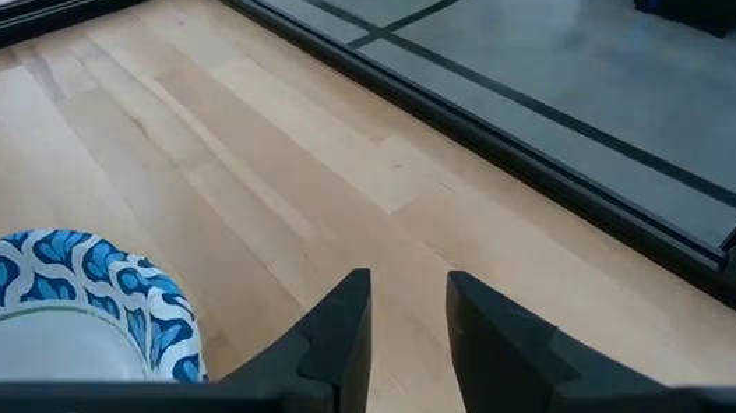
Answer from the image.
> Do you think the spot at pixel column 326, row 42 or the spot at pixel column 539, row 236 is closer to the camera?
spot at pixel column 539, row 236
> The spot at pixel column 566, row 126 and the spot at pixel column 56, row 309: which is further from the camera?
spot at pixel column 566, row 126
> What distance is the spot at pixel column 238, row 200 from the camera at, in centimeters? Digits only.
36.1
